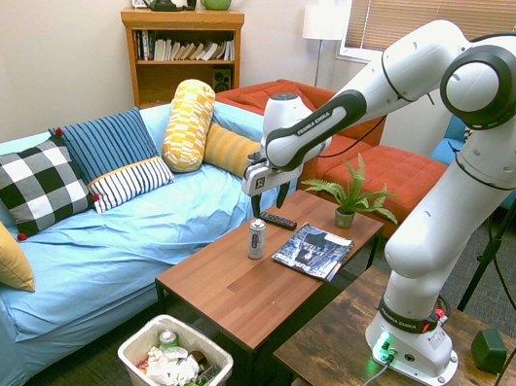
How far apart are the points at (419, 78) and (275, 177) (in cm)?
45.2
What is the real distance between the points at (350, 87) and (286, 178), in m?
0.382
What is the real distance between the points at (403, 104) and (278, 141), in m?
0.252
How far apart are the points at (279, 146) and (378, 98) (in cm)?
21.7
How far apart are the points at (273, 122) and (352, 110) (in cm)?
24.3
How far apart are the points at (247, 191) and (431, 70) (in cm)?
49.8
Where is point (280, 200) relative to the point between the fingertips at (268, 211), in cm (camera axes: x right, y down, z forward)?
3.7, -3.2, -0.2
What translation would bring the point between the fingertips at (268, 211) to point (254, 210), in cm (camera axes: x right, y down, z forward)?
-4.3, -0.1, -3.6
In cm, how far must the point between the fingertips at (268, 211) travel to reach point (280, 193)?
6.6
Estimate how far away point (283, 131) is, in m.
0.836
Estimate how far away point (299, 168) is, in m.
1.097
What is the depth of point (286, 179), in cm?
108.9
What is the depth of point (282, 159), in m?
0.853
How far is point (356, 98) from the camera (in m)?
0.719
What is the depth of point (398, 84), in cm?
68.6
